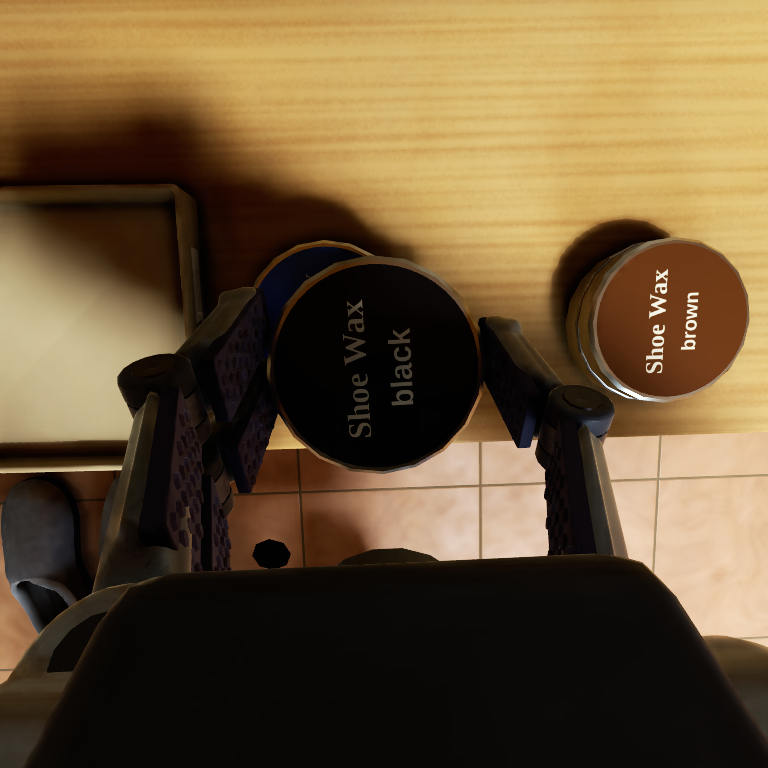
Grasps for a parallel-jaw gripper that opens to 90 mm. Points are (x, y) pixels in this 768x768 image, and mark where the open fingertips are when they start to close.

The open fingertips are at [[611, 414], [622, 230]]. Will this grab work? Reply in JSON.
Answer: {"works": true}

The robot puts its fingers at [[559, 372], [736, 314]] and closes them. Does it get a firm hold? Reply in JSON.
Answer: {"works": true}

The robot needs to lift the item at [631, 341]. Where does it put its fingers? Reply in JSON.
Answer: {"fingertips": [[641, 415], [643, 225]]}

